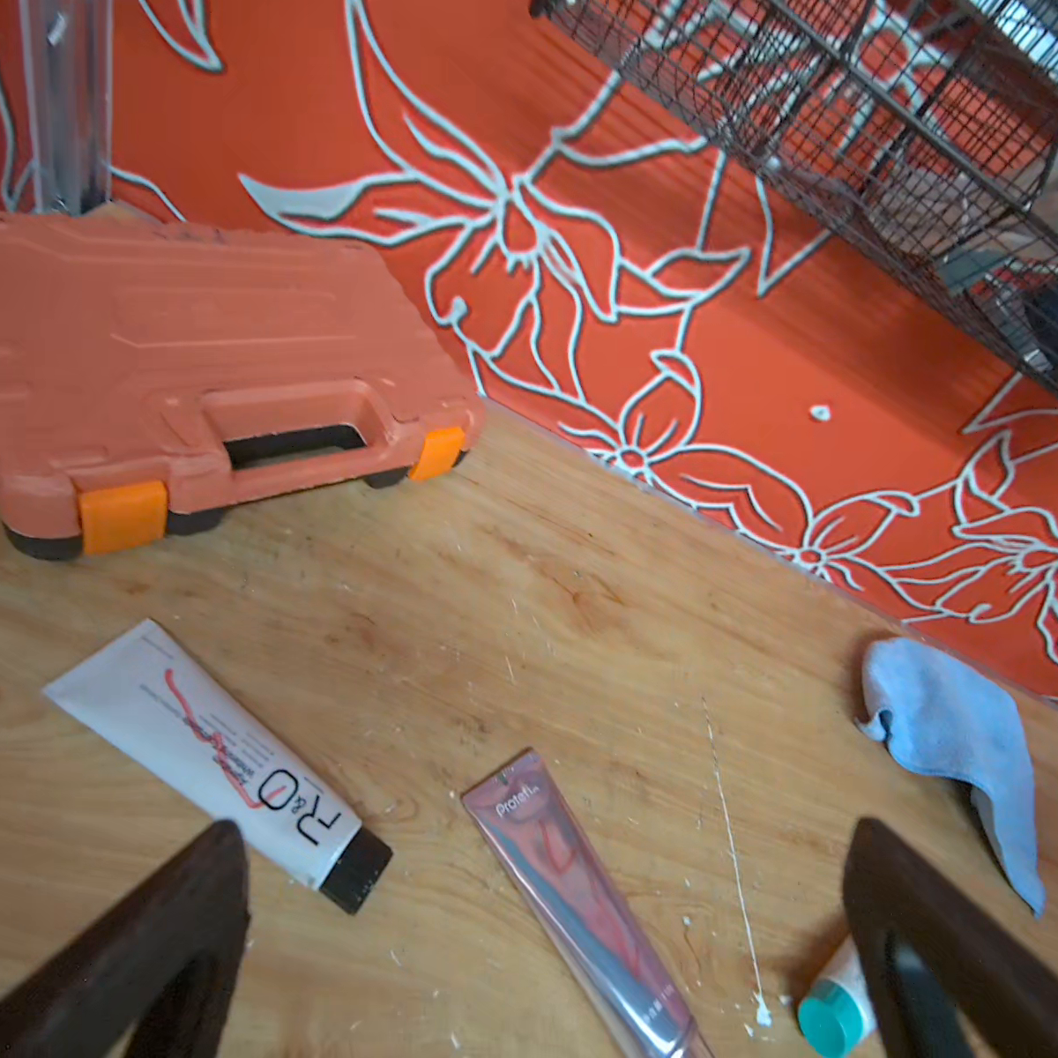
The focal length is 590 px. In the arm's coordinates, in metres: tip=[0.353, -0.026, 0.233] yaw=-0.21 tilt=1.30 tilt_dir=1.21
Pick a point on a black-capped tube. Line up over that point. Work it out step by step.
Black-capped tube: pixel (226, 759)
Spot straight below the gripper: (276, 1031)
Offset right in the image ≈ -0.049 m
Offset up in the image ≈ 0.082 m
Image right, in the arm's axes = (cos(yaw), sin(yaw)) = (cos(-0.21), sin(-0.21)) = (0.978, -0.208)
Image up, in the arm's axes = (-sin(yaw), cos(yaw)) = (0.208, 0.978)
Move = offset right × image right + offset up × image up = -0.049 × (0.978, -0.208) + 0.082 × (0.208, 0.978) = (-0.031, 0.090) m
Target = tip + move = (0.353, -0.026) + (-0.031, 0.090) = (0.322, 0.064) m
Distance to move = √((-0.031)² + 0.090²) = 0.095 m
Already lined up (within 0.02 m)? 0.095 ≥ 0.02, so no
